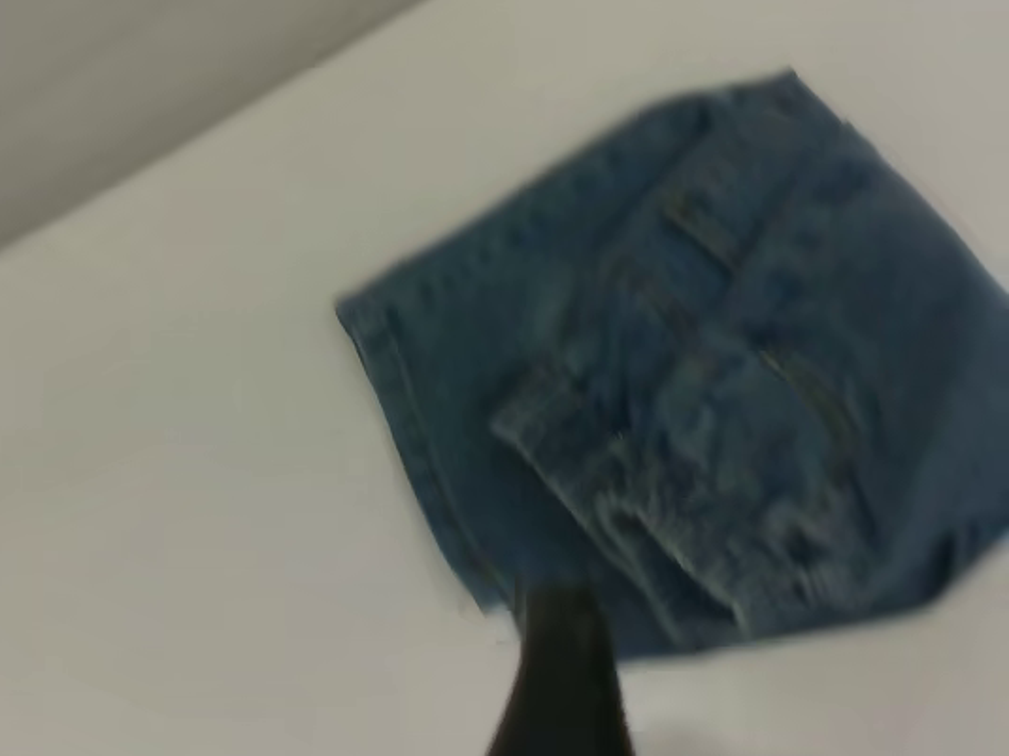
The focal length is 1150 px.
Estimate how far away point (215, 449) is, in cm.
60.9
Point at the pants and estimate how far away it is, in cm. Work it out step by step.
Position in the image: (708, 379)
Endpoints: (451, 565), (964, 244)
Span in pixels = √((964 - 451)² + (565 - 244)²) = 605 px
Physical span ≈ 28.5 cm
Depth = focal length × physical span / span in pixels = 1150 × 28.5 / 605 = 54.2 cm
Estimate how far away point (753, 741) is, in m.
0.537
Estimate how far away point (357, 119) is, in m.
0.650
